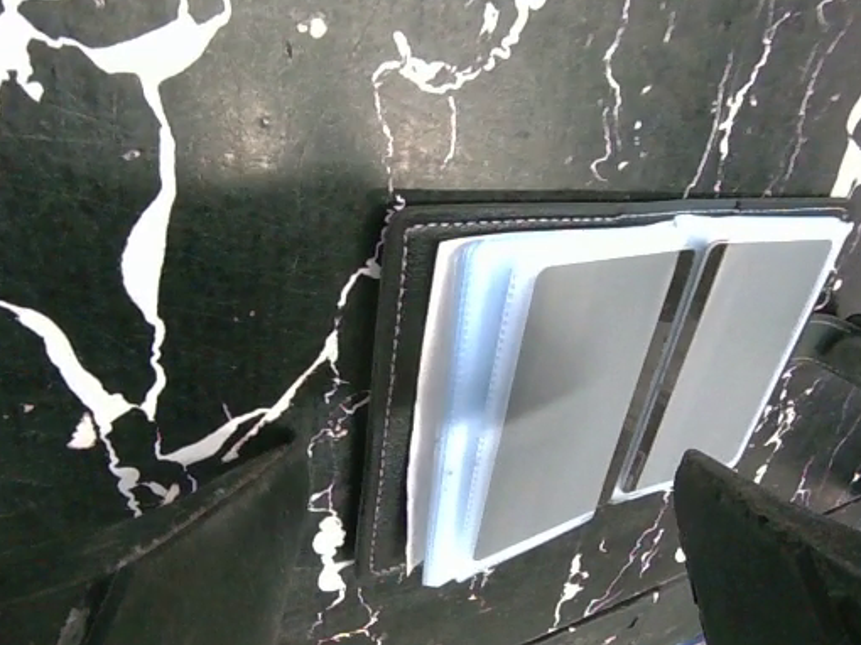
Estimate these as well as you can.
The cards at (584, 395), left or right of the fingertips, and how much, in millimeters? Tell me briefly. Taken left-right from the claw, the cards at (584, 395) is located 24 mm right.
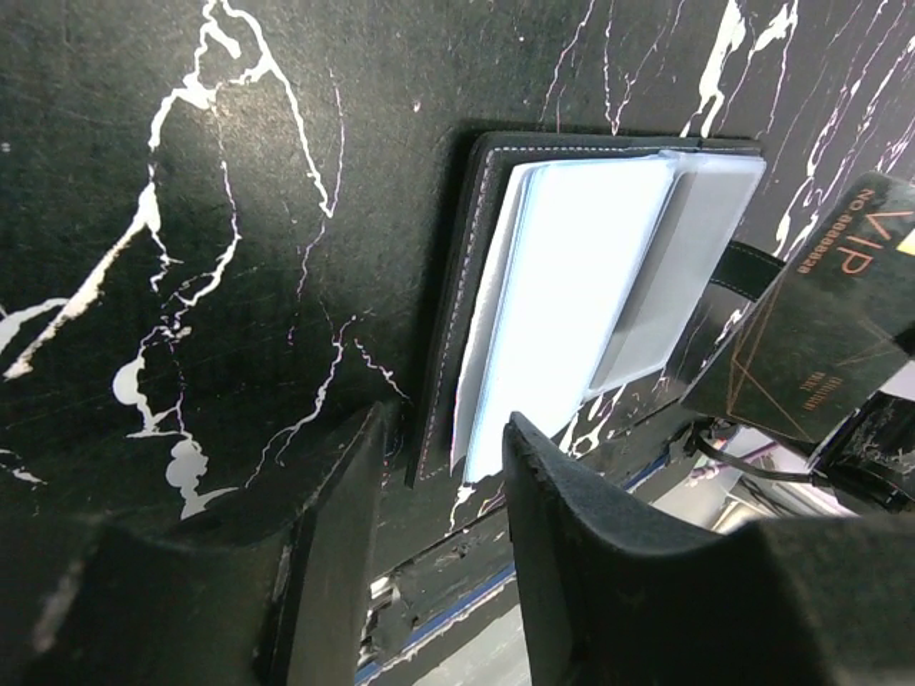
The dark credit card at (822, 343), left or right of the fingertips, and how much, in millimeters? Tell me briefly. Taken left-right from the claw, the dark credit card at (822, 343) is located 114 mm right.
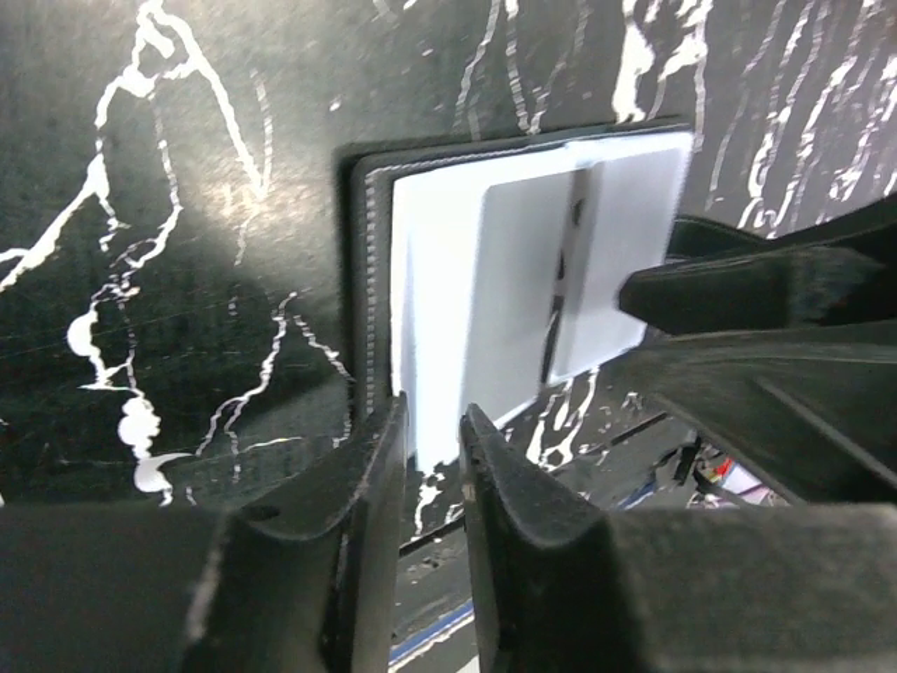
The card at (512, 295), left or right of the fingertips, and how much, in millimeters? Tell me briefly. Taken left-right from the claw, the card at (512, 295) is located 25 mm right.
